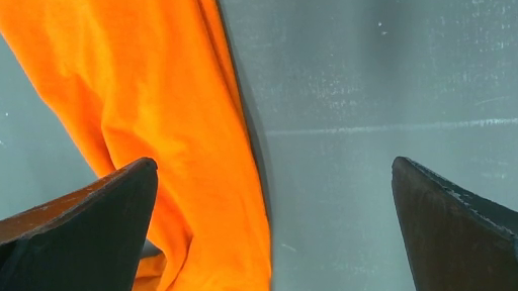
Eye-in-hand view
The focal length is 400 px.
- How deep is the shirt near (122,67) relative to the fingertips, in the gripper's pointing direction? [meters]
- approx. 0.104 meters
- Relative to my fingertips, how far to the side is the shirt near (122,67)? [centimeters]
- 9.9 centimeters left
